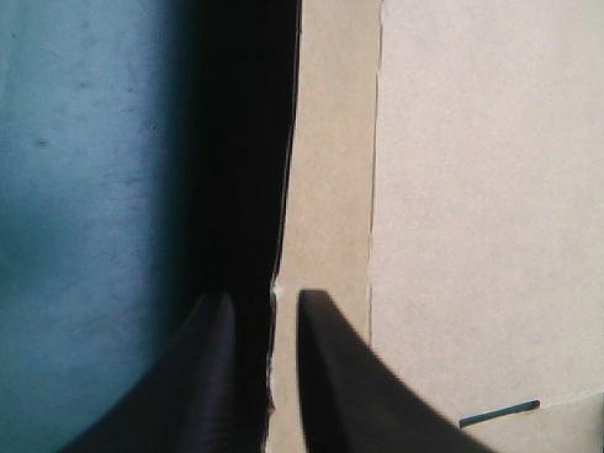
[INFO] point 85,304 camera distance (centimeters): 21.5
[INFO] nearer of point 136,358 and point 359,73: point 136,358
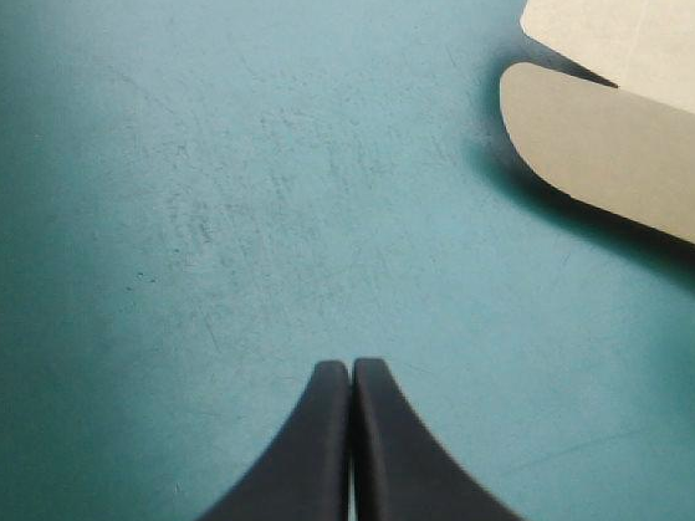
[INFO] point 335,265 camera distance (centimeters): 47.7
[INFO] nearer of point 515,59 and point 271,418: point 271,418
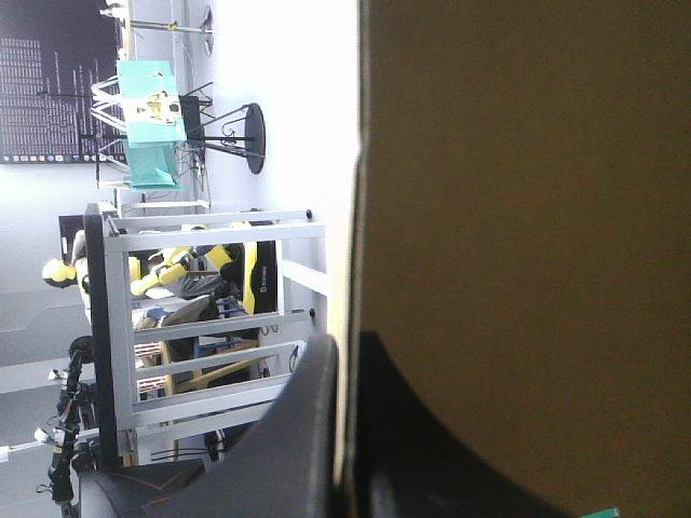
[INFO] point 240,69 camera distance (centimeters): 340.3
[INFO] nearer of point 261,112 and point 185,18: point 261,112
